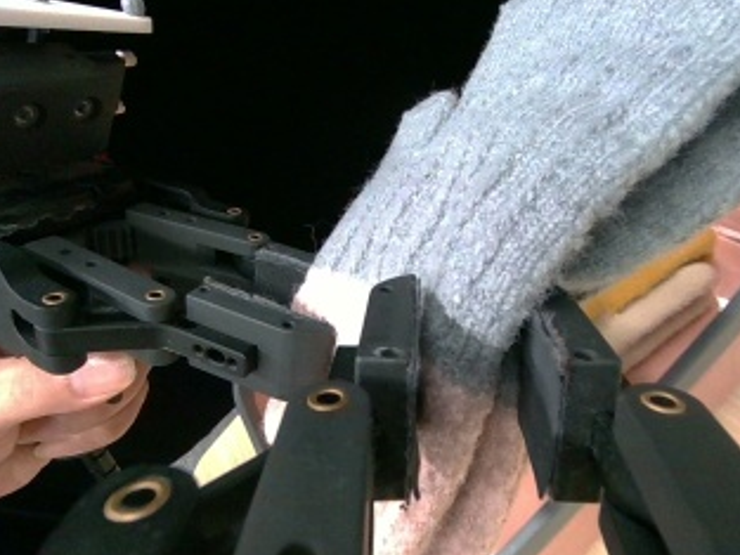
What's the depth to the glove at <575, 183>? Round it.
About 9 centimeters.
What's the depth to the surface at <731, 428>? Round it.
About 21 centimeters.
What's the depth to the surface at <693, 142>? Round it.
About 9 centimeters.
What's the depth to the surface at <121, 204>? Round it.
About 18 centimeters.
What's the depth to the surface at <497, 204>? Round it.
About 9 centimeters.
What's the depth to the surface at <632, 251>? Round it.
About 9 centimeters.
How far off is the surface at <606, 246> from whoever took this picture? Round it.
About 9 centimeters.
